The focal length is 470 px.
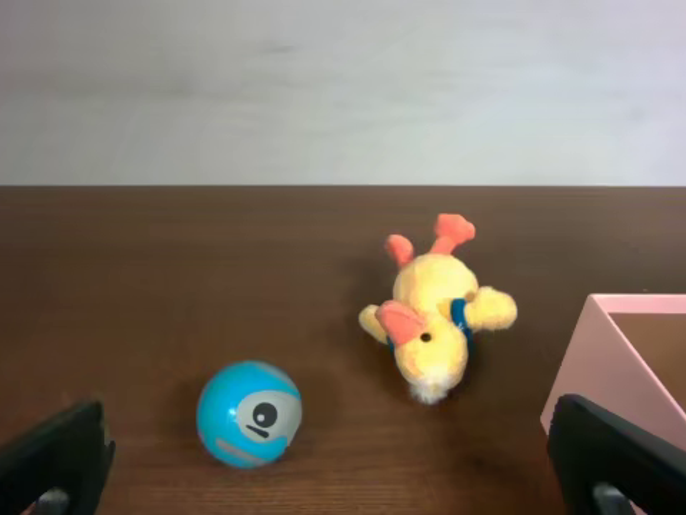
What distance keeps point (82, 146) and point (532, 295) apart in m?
0.55

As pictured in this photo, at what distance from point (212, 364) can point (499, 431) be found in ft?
0.67

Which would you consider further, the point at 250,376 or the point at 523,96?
the point at 523,96

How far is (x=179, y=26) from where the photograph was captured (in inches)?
20.21

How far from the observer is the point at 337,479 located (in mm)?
265

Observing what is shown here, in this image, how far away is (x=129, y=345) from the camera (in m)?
0.35

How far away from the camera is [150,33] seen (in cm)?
51.5

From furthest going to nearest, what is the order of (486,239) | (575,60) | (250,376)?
1. (575,60)
2. (486,239)
3. (250,376)

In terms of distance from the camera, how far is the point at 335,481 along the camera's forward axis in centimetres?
26.4

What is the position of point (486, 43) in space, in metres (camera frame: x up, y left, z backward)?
(0.251, -0.168, -0.546)

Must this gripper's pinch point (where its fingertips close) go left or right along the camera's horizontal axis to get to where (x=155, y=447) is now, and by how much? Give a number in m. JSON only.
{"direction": "left", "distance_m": 0.111}

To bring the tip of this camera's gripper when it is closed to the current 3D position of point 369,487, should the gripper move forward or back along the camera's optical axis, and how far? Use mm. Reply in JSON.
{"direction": "forward", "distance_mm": 166}

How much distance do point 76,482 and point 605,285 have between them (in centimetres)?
46.7

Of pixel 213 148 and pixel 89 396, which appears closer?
pixel 89 396

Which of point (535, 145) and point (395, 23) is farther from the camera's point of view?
point (535, 145)

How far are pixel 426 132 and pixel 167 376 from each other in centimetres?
43.0

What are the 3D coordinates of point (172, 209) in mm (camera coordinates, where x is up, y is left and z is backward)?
(57, 203, -546)

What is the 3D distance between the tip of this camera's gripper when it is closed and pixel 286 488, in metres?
0.19

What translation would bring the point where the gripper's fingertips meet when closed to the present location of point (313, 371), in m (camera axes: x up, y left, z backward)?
(-0.048, 0.019, -0.241)

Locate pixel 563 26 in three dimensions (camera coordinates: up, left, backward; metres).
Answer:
(0.270, -0.258, -0.543)

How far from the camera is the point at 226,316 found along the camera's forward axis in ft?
1.26

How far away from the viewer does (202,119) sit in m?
0.57

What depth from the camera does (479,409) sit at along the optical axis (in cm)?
31.1

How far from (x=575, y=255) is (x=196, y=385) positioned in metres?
0.40

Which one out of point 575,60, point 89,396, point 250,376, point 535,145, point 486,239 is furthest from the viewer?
point 535,145

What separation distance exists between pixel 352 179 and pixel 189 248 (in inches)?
9.57

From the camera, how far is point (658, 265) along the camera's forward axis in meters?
0.48
